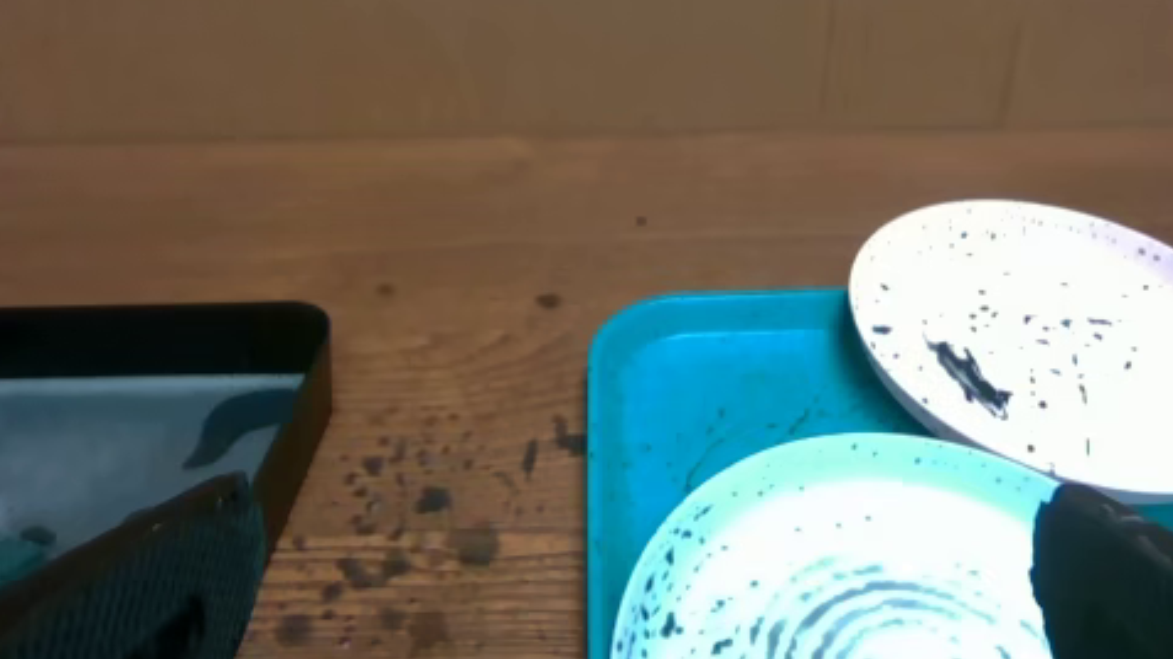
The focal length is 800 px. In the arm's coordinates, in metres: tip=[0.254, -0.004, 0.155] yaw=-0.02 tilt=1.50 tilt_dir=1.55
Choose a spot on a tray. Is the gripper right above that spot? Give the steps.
Tray: at (731, 370)
Going straight down, the gripper lands: below the picture
Gap right in the picture: about 0.042 m
Gap up in the picture: about 0.223 m
Picture right, in the arm's axes = (cos(yaw), sin(yaw)) = (cos(-0.02), sin(-0.02)) = (1.000, -0.020)
Picture up, in the arm's axes = (-sin(yaw), cos(yaw)) = (0.020, 1.000)
Move = gap right * picture right + gap up * picture up = 0.042 * (1.000, -0.020) + 0.223 * (0.020, 1.000) = (0.046, 0.222) m
Goal = tip + move = (0.254, -0.004) + (0.046, 0.222) = (0.300, 0.218) m
Distance to move = sqrt(0.046^2 + 0.222^2) = 0.227 m
Lined up (within 0.02 m)? 0.227 >= 0.02, so no
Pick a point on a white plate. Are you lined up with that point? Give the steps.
White plate: at (1142, 370)
Going straight down, the gripper lands: below the picture
Gap right in the picture: about 0.223 m
Gap up in the picture: about 0.210 m
Picture right, in the arm's axes = (cos(yaw), sin(yaw)) = (cos(-0.02), sin(-0.02)) = (1.000, -0.020)
Picture up, in the arm's axes = (-sin(yaw), cos(yaw)) = (0.020, 1.000)
Move = gap right * picture right + gap up * picture up = 0.223 * (1.000, -0.020) + 0.210 * (0.020, 1.000) = (0.227, 0.206) m
Goal = tip + move = (0.254, -0.004) + (0.227, 0.206) = (0.481, 0.202) m
Distance to move = sqrt(0.227^2 + 0.206^2) = 0.307 m
Lined up (within 0.02 m)? 0.307 >= 0.02, so no
